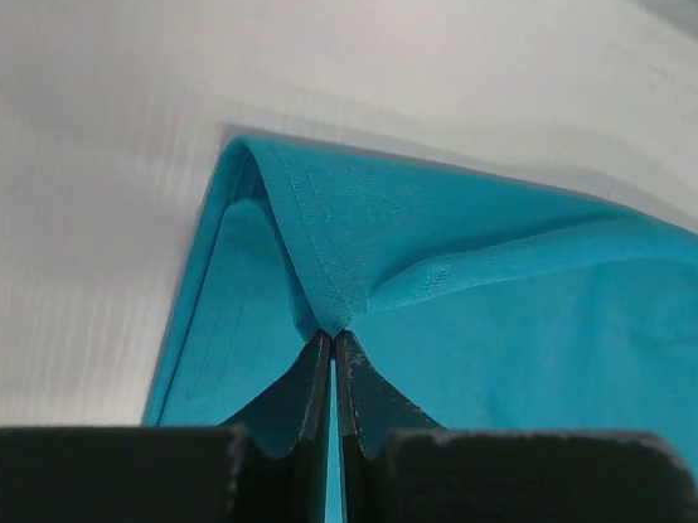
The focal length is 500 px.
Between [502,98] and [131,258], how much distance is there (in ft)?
0.492

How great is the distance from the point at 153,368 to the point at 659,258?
0.793 ft

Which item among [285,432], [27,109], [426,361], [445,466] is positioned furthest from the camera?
[426,361]

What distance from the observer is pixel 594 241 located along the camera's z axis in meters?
0.224

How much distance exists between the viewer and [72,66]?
145mm

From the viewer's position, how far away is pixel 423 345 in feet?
0.706

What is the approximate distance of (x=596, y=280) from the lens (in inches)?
9.55

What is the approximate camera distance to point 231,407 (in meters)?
0.192

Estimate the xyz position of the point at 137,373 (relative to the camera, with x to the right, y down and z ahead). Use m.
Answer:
(-0.077, 0.041, 0.177)

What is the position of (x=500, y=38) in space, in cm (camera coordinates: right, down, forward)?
(5.6, -8.2, 18.9)

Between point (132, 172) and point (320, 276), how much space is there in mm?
70

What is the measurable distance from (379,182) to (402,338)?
0.067 metres

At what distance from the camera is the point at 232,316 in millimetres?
185

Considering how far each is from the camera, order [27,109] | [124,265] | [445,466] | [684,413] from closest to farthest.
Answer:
[445,466]
[27,109]
[124,265]
[684,413]

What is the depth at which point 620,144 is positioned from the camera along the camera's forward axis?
0.226 metres

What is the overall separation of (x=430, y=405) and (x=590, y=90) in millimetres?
150

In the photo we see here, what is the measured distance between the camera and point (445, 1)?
0.582 ft

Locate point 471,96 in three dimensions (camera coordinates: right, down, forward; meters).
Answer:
(0.046, -0.062, 0.193)

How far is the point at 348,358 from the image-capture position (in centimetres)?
11.5

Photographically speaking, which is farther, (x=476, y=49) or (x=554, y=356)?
(x=554, y=356)

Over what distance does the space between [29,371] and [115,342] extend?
2.8 centimetres

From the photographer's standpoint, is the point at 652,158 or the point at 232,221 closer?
the point at 232,221

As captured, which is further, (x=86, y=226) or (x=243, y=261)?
(x=243, y=261)
